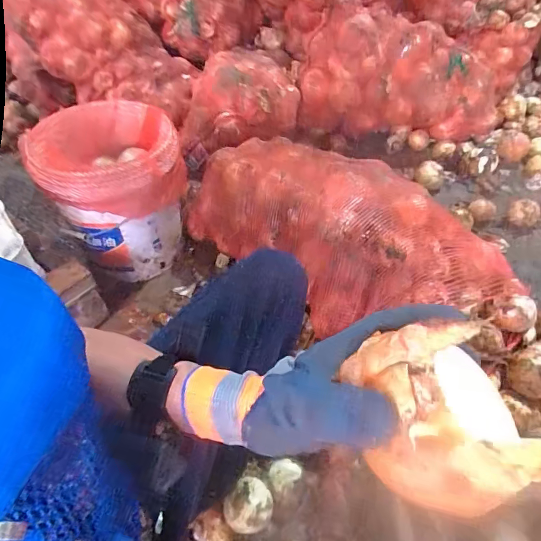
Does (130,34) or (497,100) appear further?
(497,100)

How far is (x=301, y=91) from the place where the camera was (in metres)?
1.279

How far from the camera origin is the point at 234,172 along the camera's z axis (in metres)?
0.863

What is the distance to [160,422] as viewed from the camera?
11.84 inches

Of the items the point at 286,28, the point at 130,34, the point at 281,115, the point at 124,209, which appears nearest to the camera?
the point at 124,209

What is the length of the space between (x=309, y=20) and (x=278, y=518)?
1.384 metres

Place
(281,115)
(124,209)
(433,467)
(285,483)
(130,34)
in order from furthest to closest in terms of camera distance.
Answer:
(130,34)
(281,115)
(124,209)
(285,483)
(433,467)

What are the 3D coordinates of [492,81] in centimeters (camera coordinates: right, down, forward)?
(78.2, -66.4, 139.9)

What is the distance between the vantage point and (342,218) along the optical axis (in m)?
0.693

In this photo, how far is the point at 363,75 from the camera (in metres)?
1.181

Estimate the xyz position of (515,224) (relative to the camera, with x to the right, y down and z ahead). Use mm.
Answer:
(673, -127, 1093)

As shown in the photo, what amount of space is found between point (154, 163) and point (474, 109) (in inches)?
40.38

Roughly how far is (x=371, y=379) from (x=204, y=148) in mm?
1009

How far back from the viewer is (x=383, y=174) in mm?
840

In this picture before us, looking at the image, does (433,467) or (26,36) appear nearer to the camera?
(433,467)

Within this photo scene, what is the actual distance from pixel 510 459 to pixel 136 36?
5.029 feet

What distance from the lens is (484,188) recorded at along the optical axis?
1.211 m

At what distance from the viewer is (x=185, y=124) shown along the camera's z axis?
1155 mm

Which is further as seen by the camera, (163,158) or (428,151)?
(428,151)

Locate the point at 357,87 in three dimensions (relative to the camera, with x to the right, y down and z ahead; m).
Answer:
(0.265, -0.559, 1.210)

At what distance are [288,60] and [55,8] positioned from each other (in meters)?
0.703

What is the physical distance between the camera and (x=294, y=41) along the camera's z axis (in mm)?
1408

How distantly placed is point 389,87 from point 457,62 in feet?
0.814
